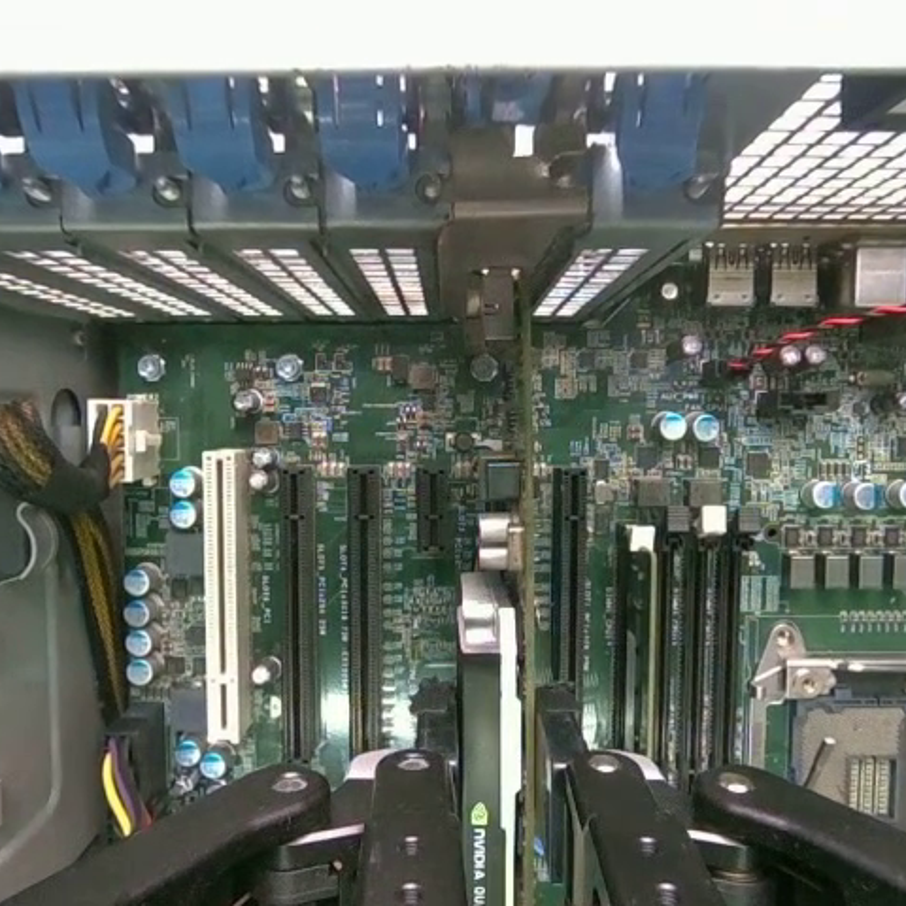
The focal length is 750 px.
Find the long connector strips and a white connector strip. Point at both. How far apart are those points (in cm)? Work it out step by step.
Long connector strips: at (365, 604), depth ≈ 22.6 cm
White connector strip: at (225, 595), depth ≈ 21.7 cm
Offset in the image plane ≈ 4.0 cm
Depth offset = 22.6 − 21.7 = 0.9 cm
Distance = √(offset in the image plane² + depth offset²) = √(4.0² + 0.9²) = 4.1 cm
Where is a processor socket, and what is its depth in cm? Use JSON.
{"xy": [880, 725], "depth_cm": 22.8}
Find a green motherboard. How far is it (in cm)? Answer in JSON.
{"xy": [757, 435], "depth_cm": 22.5}
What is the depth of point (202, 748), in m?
0.224
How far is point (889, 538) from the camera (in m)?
0.225
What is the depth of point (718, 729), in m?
0.228
